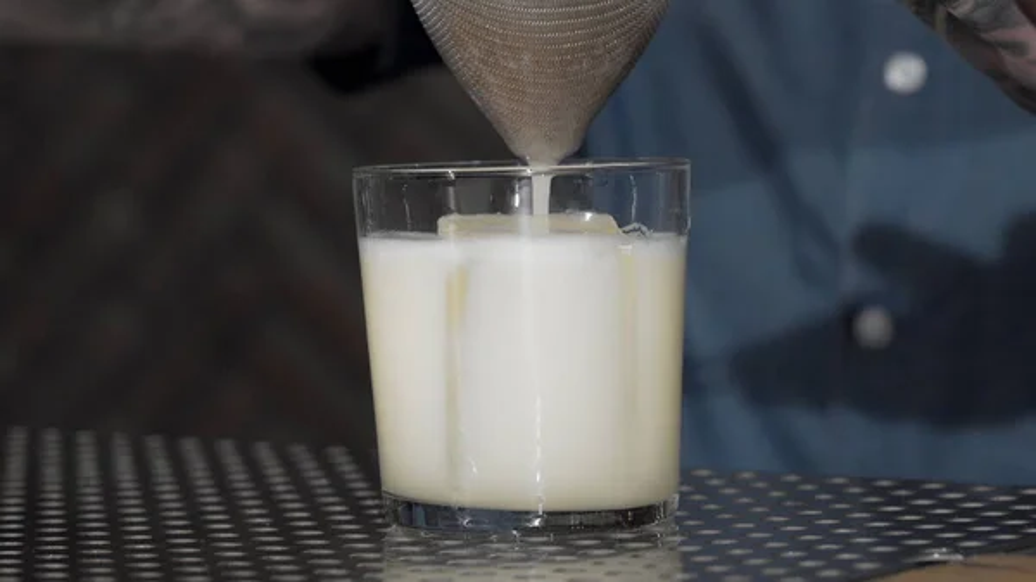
How wide is the drinking glass where the fingers would close on it? Tell me briefly.

8.0 centimetres

How long does the glass base measure from end to end? Tell me briefly.

Best guess, 7.3 centimetres.

Let me know the depth of the drinking glass. Tell me briefly.

Estimated at 68.4 centimetres.

The glass rim: how long? Tell me briefly.

Approximately 8.6 centimetres.

